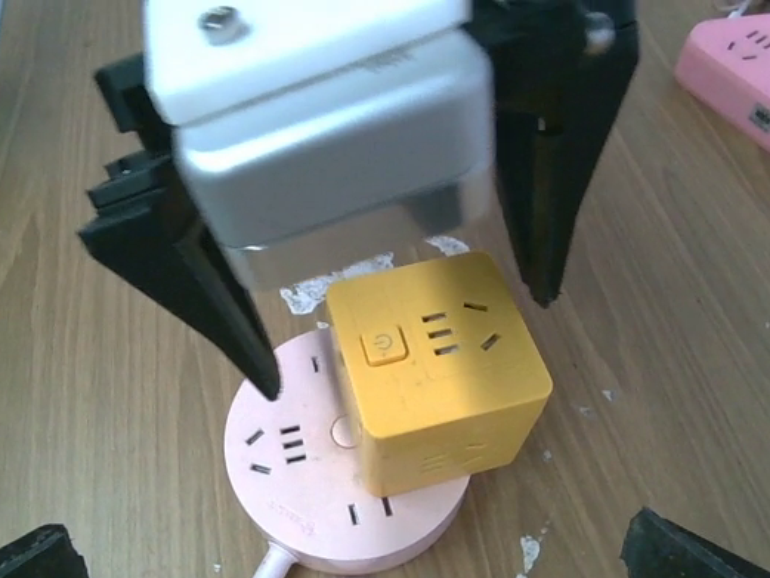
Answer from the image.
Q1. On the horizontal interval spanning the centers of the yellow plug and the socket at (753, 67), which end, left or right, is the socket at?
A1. right

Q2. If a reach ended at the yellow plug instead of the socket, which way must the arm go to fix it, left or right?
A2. right

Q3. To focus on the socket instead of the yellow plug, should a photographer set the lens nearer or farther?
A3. farther

